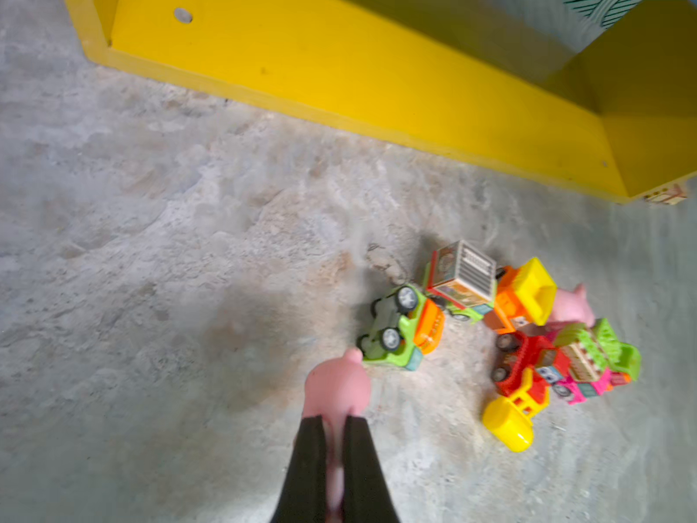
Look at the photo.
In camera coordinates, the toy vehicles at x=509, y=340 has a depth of 209 millimetres.
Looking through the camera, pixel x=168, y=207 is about 147 millimetres away.
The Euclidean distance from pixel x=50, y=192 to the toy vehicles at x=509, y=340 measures 272 millimetres.
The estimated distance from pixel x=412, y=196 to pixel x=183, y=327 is 171 millimetres.
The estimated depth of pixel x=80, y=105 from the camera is 141 millimetres.
